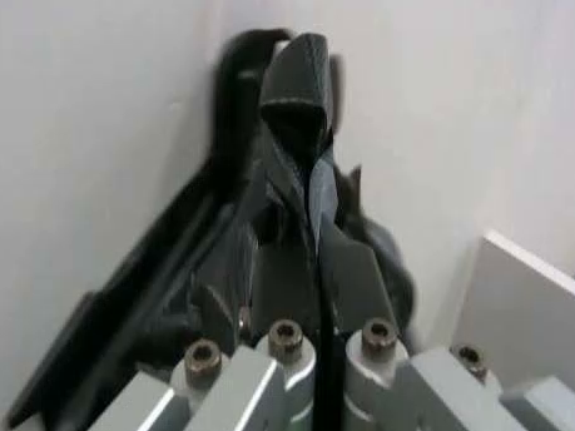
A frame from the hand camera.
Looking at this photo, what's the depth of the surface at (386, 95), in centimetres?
36.7 cm.
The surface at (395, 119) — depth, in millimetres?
386 mm.
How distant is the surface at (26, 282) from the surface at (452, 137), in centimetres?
42.4 cm.
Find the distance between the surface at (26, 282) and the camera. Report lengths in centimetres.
21.5 cm.
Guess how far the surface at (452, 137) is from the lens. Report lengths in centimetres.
46.7 cm.
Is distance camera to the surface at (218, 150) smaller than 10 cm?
No.
